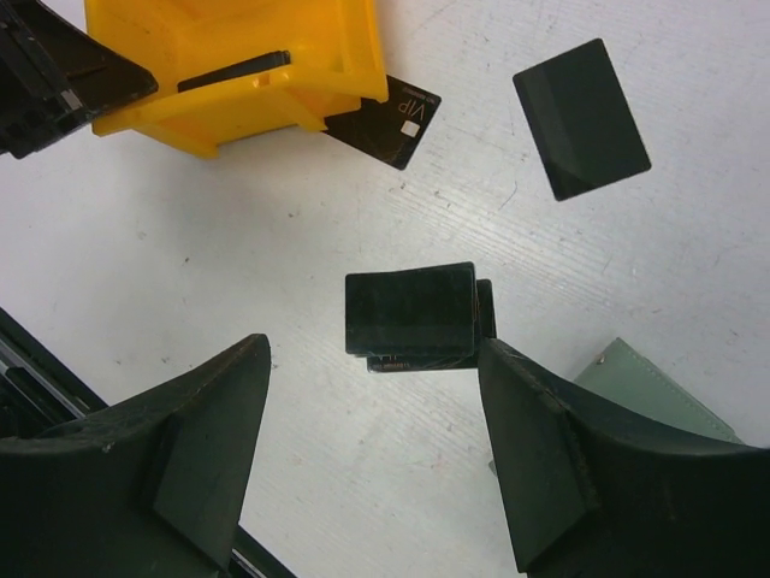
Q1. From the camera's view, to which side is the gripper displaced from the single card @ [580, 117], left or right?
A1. Left

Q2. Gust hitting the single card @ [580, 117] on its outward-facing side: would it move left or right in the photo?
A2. Left

